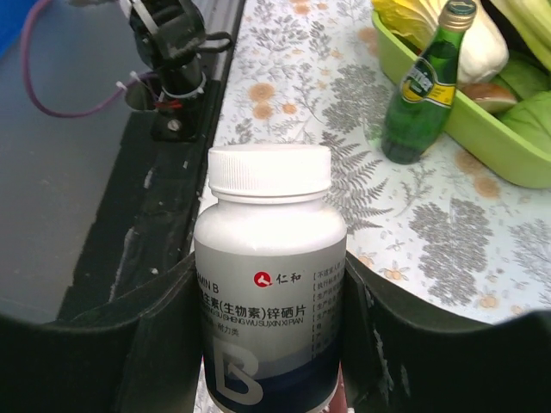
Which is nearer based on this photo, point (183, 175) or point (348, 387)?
point (348, 387)

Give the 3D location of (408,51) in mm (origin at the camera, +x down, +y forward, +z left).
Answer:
(-196, 413, -163)

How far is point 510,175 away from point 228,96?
1.272 feet

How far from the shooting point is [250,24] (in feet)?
1.951

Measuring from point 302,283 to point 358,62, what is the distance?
0.515 meters

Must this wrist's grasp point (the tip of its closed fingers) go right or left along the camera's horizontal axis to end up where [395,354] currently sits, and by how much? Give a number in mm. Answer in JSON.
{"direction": "right", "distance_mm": 26}

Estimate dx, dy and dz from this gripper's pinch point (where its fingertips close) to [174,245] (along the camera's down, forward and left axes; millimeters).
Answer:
(22, 247, 118)

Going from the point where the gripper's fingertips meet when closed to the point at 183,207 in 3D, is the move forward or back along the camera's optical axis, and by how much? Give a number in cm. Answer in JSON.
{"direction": "forward", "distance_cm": 27.1}

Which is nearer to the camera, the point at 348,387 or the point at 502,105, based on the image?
the point at 348,387

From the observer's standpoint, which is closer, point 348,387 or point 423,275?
point 348,387

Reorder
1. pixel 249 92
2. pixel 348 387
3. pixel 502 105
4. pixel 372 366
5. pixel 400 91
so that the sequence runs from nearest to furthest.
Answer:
pixel 372 366
pixel 348 387
pixel 400 91
pixel 502 105
pixel 249 92

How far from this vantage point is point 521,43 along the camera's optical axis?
16.02 inches

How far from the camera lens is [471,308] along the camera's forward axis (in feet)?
1.113

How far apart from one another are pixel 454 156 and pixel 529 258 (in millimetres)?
147

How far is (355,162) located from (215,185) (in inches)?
14.18

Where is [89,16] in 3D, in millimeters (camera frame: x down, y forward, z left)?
(-369, 638, 355)

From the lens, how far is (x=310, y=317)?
99mm

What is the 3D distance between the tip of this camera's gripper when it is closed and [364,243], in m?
0.253

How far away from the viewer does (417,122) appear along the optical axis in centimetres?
36.6

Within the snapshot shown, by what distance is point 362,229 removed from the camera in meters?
0.389

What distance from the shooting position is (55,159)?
0.471 metres

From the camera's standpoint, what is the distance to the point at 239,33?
58.3cm

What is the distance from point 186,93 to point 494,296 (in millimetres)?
461

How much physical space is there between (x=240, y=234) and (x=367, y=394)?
56mm

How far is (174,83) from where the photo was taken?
1.540ft

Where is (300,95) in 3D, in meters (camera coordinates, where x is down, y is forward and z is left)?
(-0.171, 0.500, -0.036)

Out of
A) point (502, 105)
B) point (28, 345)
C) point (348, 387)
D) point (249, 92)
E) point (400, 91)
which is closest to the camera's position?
point (28, 345)
